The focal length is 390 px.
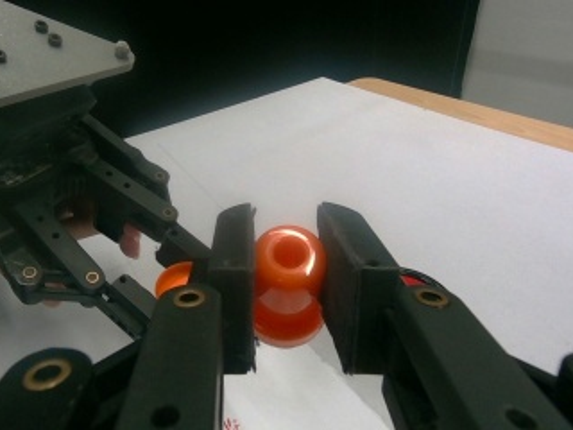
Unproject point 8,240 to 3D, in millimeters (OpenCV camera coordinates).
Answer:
(-104, 10, 136)

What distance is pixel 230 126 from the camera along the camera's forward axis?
0.49 m

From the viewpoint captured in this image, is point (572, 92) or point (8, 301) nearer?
point (8, 301)

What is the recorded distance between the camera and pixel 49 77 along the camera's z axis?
121mm

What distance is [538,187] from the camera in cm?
34.1

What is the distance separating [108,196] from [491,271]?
0.24 meters

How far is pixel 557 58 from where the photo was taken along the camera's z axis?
140.7 cm

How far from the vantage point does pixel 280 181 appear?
37.6cm

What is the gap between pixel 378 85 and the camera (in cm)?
62.6

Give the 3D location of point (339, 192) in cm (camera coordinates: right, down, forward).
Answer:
(4.6, -2.0, 35.5)

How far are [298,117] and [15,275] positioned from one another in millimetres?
410

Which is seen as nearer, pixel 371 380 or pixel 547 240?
pixel 371 380

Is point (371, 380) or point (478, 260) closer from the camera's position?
point (371, 380)

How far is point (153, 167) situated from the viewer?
0.622ft

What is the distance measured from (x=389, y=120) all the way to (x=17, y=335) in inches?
16.57

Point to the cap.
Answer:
(174, 276)

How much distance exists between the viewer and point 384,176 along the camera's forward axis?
37.1 cm

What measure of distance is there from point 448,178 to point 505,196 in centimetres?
4.7
